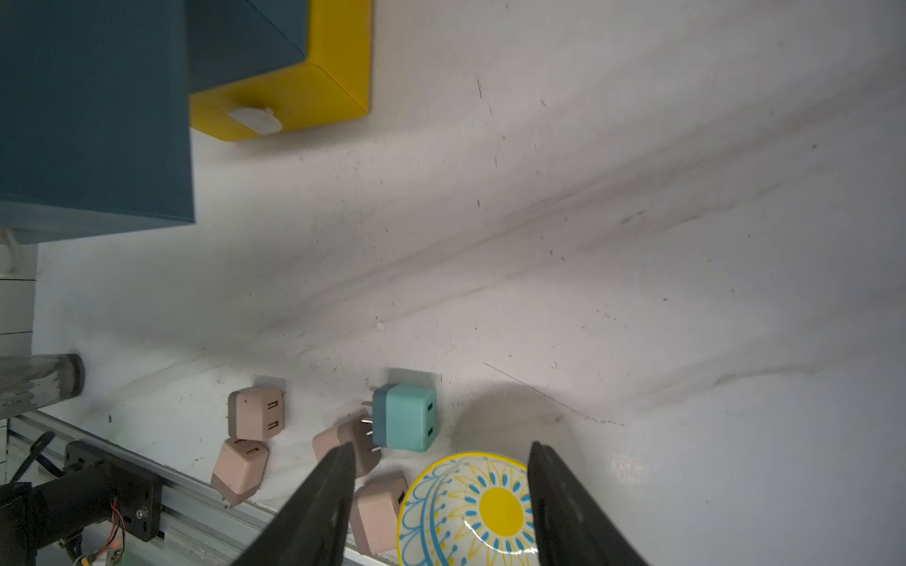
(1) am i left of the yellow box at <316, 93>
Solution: no
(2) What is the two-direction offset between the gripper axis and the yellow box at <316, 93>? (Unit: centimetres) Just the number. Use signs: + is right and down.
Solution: [-10.1, -10.1]
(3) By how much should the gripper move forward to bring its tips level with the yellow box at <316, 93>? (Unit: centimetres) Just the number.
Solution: 22.3
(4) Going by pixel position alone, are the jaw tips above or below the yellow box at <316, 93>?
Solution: below
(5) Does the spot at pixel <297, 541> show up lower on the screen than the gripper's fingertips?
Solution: yes
